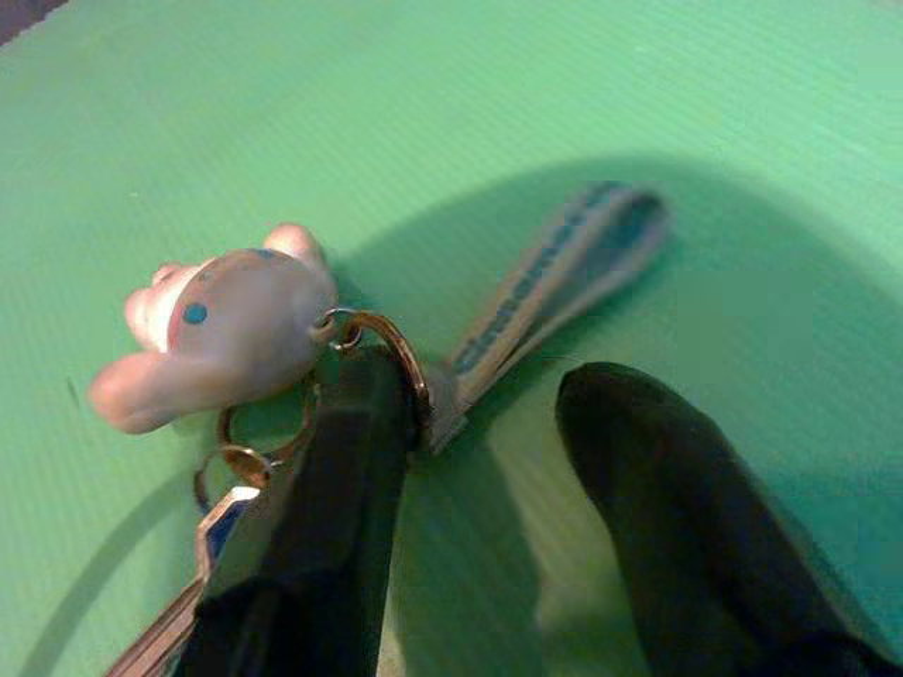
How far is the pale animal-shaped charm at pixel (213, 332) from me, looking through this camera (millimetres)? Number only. 98
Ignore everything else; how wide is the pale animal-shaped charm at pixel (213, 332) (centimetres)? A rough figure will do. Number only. 3
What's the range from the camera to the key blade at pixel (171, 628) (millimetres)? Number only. 101
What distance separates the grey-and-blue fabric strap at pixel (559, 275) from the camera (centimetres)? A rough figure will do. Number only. 10
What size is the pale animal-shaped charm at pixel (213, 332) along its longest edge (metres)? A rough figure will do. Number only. 0.04
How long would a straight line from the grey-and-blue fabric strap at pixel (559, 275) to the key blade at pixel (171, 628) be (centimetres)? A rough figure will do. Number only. 9
